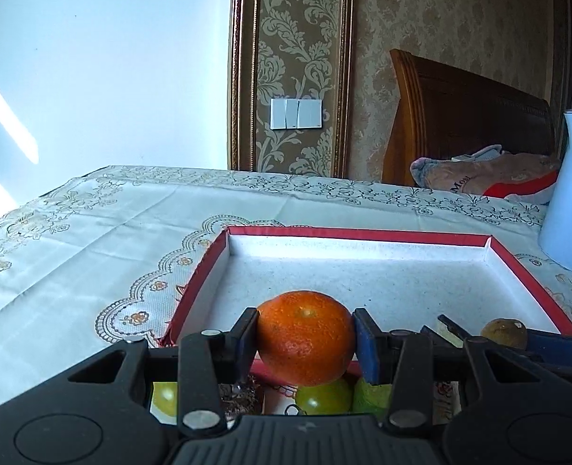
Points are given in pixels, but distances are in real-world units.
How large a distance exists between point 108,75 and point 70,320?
75.1cm

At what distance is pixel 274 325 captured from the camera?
134 mm

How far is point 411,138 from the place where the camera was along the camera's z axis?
118.8cm

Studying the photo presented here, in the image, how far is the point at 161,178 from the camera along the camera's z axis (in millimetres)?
679

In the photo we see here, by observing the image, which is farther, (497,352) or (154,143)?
(154,143)

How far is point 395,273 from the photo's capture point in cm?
36.2

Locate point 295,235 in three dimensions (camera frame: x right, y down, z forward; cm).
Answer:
(1.0, 0.3, 38.4)

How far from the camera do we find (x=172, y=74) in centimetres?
83.9

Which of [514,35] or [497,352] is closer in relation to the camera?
[497,352]

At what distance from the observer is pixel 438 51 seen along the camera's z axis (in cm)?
128.9

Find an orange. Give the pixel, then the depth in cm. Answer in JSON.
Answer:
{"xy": [304, 344], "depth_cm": 12.7}

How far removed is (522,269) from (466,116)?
1.308 meters

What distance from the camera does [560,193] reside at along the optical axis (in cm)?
38.8

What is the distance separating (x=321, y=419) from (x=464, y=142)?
5.175ft

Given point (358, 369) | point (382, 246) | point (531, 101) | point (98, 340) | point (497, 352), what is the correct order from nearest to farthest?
point (497, 352) < point (358, 369) < point (98, 340) < point (382, 246) < point (531, 101)

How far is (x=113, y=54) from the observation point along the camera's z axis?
0.755 meters

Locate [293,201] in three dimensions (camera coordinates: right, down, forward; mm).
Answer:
(12, -48, 557)

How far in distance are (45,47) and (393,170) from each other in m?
1.236

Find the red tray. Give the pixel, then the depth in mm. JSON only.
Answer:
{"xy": [521, 269], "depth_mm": 307}
